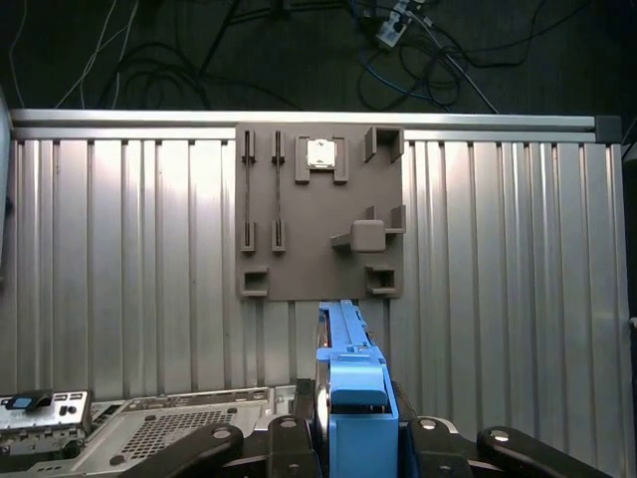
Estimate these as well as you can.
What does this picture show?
It shows a blue gripper pointing towards a grey plate with raised holders on a ribbed metal table, with cables on the dark floor behind.
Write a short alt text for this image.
A blue gripper in front of a grey fixture plate on a ribbed metal surface.
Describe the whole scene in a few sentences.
A grey plate with several raised holders sits on a ribbed metal work surface, seen from above. A blue and black gripper reaches in from the bottom edge, with metal equipment in the lower left corner. Beyond the far edge of the surface, loose cables lie on a dark floor.
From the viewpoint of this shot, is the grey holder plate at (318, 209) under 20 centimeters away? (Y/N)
N
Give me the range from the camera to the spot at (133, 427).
37.5 centimeters
